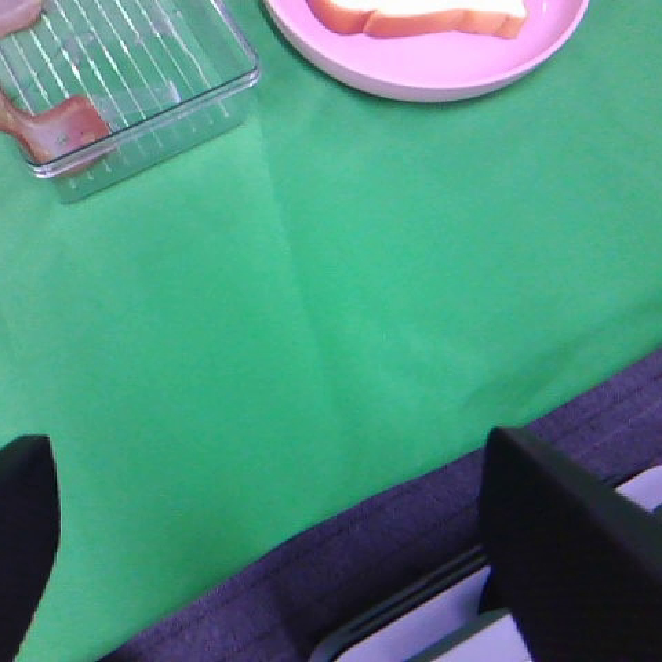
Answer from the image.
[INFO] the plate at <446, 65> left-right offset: Right: 115 mm.
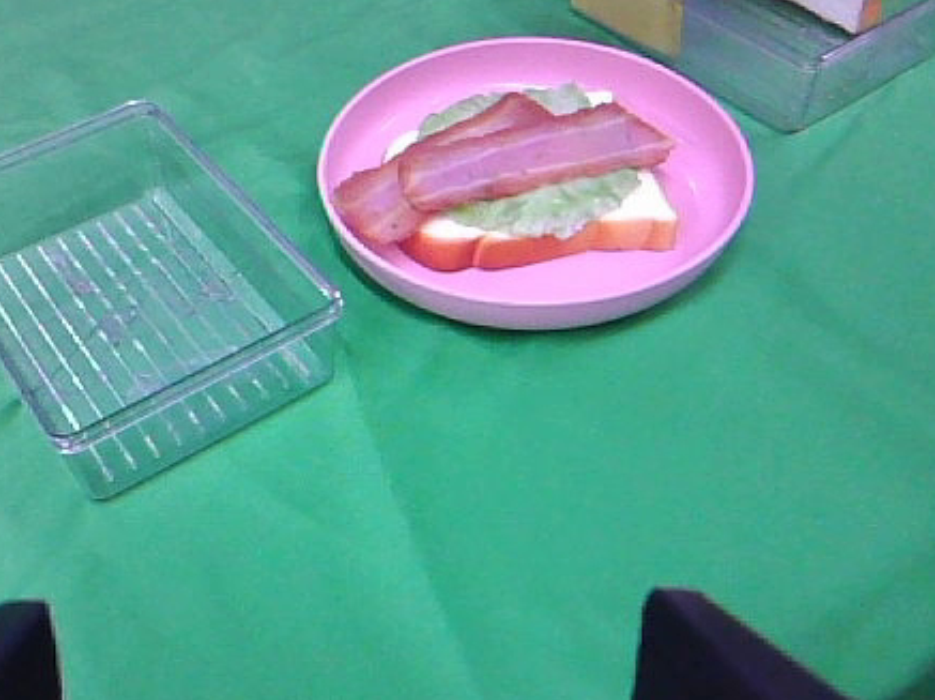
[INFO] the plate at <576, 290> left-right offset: Right: 117 mm.
